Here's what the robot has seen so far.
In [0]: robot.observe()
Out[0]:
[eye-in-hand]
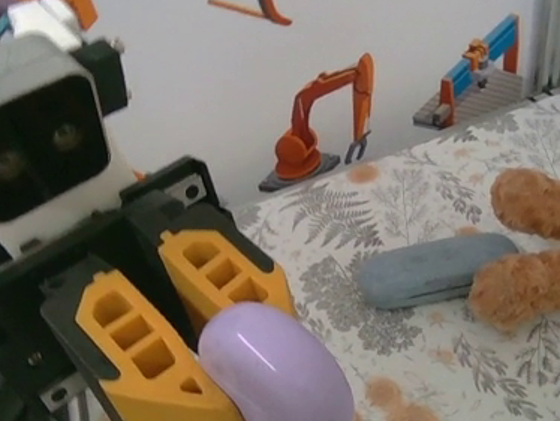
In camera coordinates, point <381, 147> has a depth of 34.7 in.
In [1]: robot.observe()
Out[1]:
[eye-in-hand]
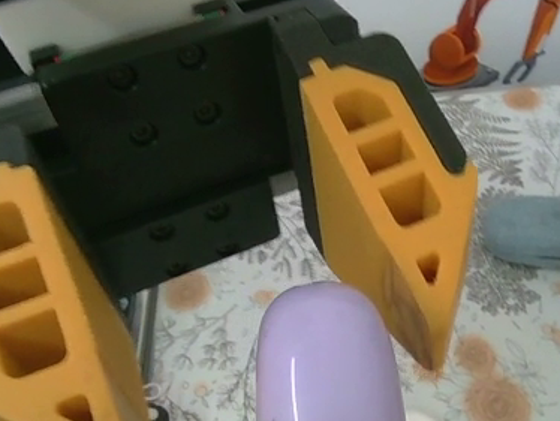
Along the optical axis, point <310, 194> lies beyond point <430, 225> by 1.5 in.
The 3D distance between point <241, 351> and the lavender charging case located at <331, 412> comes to 15.7 in.
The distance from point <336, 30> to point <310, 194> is 1.5 in.
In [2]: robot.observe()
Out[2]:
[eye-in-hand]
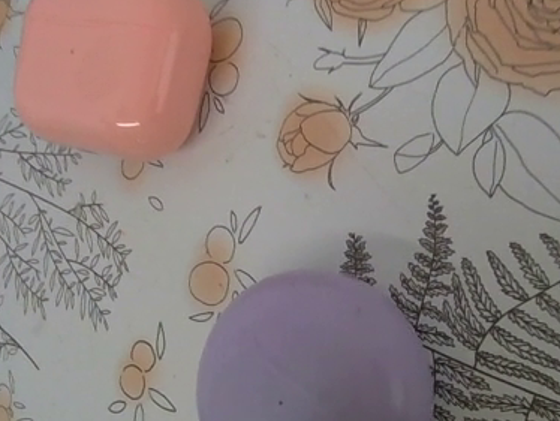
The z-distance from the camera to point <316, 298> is 4.3 in.
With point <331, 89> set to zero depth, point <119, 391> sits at 1.1 in.
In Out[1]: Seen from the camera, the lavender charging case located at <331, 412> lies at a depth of 2.8 in.
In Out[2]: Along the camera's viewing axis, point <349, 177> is 5.1 in out.
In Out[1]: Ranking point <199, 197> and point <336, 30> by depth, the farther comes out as point <199, 197>.
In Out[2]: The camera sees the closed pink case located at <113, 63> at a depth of 5.8 in.
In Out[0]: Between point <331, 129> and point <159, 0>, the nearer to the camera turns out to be point <159, 0>.
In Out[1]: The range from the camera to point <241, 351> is 18.1 in.
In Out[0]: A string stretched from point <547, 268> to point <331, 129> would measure 16.0 in.
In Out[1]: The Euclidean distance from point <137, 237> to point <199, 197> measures 0.8 in.
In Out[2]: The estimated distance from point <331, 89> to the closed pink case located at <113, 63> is 2.1 in.
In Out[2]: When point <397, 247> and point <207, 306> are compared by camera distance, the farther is point <207, 306>.
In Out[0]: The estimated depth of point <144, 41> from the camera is 27.1 in.
